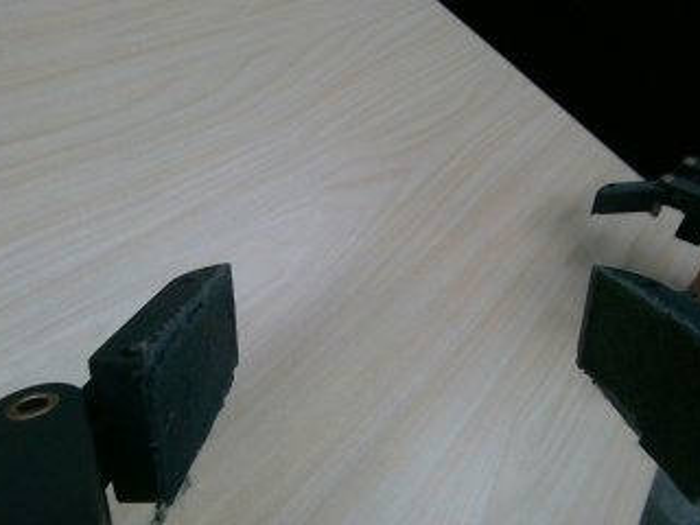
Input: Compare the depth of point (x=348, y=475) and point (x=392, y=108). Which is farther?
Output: point (x=392, y=108)
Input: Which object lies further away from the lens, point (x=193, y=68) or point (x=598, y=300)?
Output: point (x=193, y=68)
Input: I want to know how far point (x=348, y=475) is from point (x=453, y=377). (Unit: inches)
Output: 3.1
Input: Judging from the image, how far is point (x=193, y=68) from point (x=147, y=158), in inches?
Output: 3.4
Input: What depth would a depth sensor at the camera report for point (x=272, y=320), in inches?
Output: 9.5
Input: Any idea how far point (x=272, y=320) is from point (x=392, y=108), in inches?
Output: 8.2
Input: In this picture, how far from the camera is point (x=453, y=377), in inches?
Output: 10.2
